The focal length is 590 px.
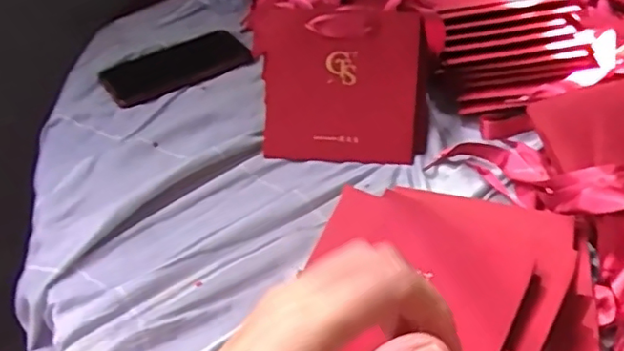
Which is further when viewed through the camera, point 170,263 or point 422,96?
point 422,96

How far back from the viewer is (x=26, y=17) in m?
0.96

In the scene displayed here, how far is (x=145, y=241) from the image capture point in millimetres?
491

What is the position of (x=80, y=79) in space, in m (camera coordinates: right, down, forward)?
(-0.268, -0.111, 0.686)

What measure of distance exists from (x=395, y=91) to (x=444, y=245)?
0.19 metres

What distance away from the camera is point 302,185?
533mm

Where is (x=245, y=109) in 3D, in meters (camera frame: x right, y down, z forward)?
(-0.069, -0.069, 0.616)

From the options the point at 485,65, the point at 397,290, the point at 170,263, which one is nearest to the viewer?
the point at 397,290

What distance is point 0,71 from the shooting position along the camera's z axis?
0.86 meters

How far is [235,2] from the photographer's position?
0.76 m

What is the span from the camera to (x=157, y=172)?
0.53 m

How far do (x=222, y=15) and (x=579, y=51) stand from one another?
17.13 inches

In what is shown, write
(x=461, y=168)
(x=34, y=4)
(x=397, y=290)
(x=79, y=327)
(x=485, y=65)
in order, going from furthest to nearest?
(x=34, y=4)
(x=485, y=65)
(x=461, y=168)
(x=79, y=327)
(x=397, y=290)

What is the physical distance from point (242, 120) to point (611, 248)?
35.3 centimetres

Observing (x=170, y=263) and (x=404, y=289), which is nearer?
(x=404, y=289)

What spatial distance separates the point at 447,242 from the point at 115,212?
272 mm

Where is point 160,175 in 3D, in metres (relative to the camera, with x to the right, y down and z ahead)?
(-0.134, 0.000, 0.524)

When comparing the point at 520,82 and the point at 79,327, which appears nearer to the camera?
the point at 79,327

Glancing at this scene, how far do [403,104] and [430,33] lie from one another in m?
0.07

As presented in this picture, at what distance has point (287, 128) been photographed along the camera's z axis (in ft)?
1.86

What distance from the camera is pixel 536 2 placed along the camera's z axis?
0.61m

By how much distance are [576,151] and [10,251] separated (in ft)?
2.32

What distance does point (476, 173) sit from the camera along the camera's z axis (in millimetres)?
534
